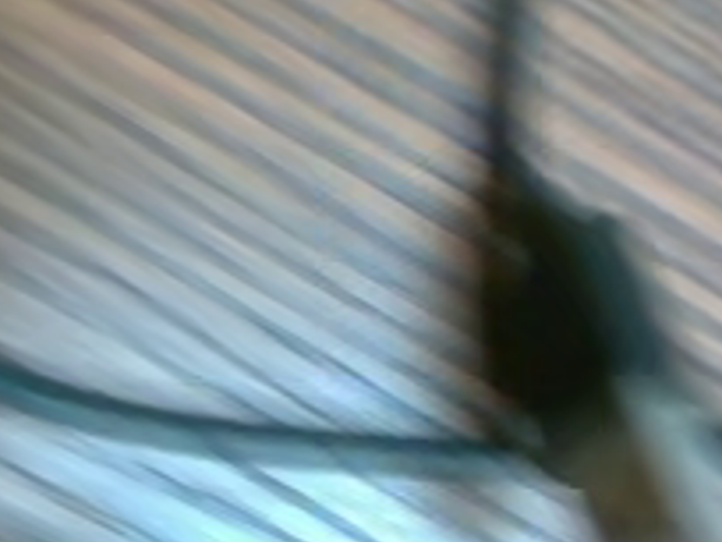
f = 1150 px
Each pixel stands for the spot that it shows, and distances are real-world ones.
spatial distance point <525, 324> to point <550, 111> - 2 centimetres
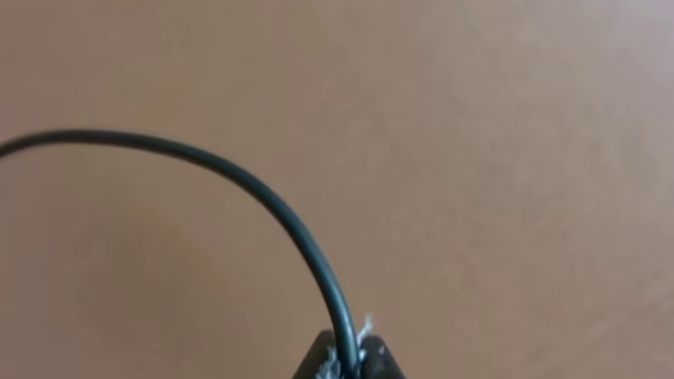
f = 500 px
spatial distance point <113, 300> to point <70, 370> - 10 centimetres
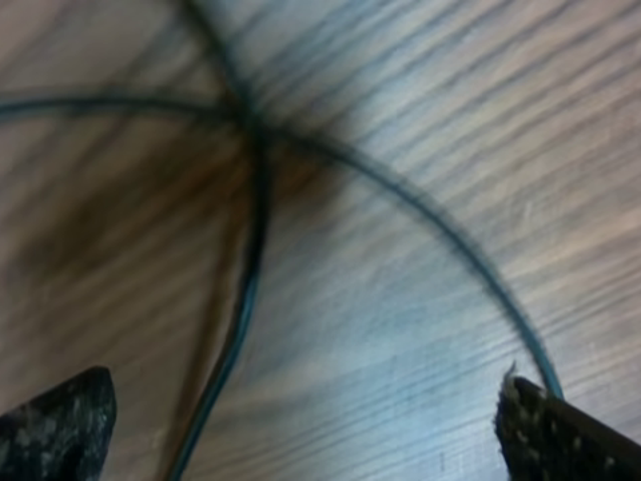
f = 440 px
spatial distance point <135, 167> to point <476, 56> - 10 centimetres
